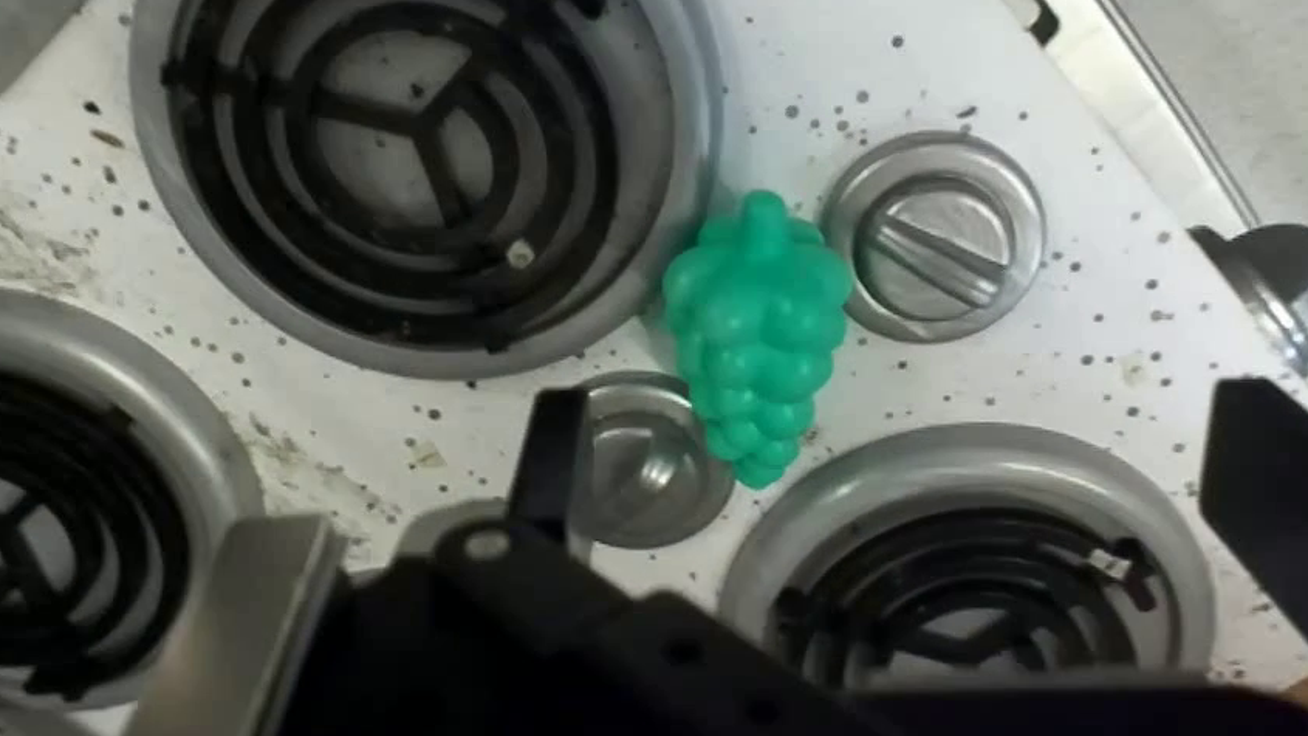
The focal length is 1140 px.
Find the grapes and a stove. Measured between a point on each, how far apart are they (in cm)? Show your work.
Grapes: at (763, 332), depth: about 24.8 cm
Stove: at (785, 68), depth: about 26.2 cm
Offset across the image: about 6.1 cm
Depth offset = 26.2 - 24.8 = 1.4 cm
Total distance = sqrt(offset across the image^2 + depth offset^2) = sqrt(6.1^2 + 1.4^2) = 6.3 cm
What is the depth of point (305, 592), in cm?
10.1
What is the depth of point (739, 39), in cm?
26.0
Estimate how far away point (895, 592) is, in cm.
29.9
